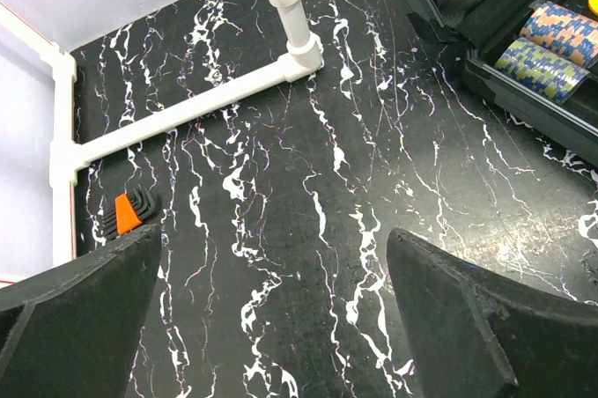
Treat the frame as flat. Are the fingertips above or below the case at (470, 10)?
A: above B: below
B
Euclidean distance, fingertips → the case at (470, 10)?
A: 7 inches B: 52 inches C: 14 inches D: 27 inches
C
